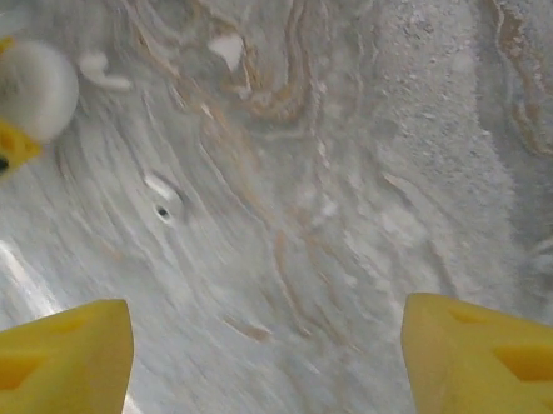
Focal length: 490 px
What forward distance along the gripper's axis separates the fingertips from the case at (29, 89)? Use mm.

140 mm forward.

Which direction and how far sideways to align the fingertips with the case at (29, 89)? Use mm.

Estimate: 106 mm to the left.

